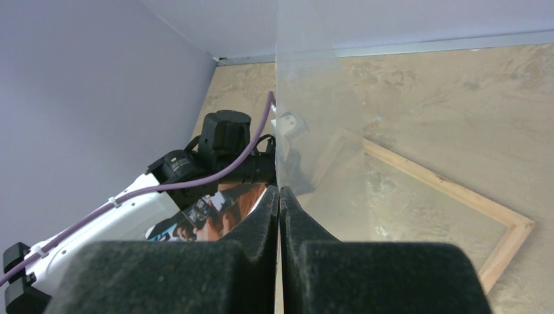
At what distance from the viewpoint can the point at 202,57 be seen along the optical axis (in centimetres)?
90.4

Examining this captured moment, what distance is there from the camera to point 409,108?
1.707 ft

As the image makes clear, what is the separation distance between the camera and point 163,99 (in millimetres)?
824

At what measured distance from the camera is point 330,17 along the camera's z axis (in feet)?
1.846

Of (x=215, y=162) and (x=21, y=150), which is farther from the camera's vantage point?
(x=21, y=150)

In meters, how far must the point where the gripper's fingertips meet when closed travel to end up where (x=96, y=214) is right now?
0.338

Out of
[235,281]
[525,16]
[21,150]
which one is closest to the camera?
[235,281]

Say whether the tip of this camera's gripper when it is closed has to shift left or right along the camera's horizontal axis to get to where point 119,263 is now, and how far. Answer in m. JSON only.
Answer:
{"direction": "left", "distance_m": 0.017}

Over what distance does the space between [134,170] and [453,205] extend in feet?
2.519

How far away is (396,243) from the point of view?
0.034m

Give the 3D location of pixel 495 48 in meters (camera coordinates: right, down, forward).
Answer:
(0.356, -0.189, 0.468)

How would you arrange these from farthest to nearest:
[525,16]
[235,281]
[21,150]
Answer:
[21,150] → [525,16] → [235,281]

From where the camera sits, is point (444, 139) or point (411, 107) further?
point (411, 107)

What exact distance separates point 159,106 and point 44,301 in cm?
59.4

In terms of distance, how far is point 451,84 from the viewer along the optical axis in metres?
0.491

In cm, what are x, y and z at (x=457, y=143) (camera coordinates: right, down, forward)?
(28.7, -3.0, 46.1)

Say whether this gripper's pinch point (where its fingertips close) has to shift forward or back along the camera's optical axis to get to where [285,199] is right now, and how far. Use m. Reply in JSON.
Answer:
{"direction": "back", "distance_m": 0.033}

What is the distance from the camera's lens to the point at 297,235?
82 mm

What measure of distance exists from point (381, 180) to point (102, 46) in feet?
2.333

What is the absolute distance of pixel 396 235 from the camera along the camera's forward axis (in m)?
0.474

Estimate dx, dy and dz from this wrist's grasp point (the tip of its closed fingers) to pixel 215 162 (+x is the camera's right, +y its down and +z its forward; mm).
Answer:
(-97, -14, 270)

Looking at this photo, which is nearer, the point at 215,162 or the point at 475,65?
the point at 215,162

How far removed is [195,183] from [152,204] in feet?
0.204

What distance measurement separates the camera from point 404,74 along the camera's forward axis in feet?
1.784

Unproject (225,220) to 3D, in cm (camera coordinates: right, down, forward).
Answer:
(-14.0, 14.2, 69.1)

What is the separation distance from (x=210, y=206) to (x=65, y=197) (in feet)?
1.111

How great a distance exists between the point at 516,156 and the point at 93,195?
0.886m
